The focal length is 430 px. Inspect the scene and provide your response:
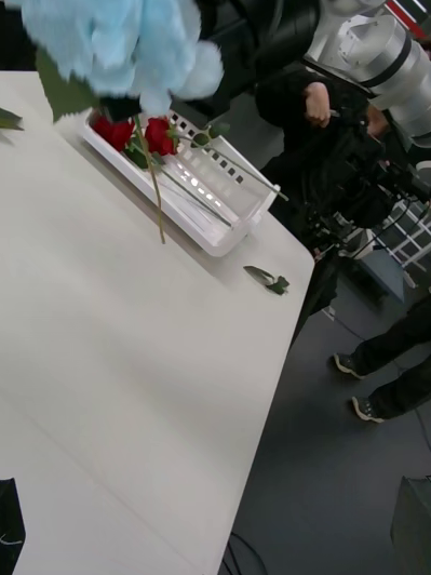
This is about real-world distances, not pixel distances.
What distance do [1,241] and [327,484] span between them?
1.735m

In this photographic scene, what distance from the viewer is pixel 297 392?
6.822ft

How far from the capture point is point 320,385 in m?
2.246

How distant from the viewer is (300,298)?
3.134ft

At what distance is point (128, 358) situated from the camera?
0.532 metres

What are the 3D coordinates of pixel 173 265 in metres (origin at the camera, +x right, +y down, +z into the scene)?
(-0.072, -0.038, 0.720)

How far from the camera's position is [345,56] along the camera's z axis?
1.368 feet

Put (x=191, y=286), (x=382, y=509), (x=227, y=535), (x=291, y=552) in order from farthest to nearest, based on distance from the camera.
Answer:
(x=382, y=509)
(x=291, y=552)
(x=191, y=286)
(x=227, y=535)

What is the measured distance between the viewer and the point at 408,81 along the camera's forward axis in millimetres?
432

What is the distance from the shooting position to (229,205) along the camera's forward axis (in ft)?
3.216

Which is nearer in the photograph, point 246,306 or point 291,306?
point 246,306

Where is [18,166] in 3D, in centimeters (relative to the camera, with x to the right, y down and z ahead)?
(-29.4, -18.0, 62.2)

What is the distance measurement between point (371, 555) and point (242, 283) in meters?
1.504

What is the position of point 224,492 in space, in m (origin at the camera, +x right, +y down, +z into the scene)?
(0.010, 0.240, 0.501)

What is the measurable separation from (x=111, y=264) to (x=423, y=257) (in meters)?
4.978

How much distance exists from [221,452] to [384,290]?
11.329 feet

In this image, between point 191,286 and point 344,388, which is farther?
point 344,388

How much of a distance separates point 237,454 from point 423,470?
7.512 ft

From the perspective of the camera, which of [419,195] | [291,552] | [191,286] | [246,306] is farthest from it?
[291,552]

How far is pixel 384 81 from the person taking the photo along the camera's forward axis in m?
0.430

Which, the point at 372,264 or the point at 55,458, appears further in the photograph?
the point at 372,264

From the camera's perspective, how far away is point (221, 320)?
711 millimetres

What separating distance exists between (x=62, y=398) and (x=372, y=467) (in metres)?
2.035
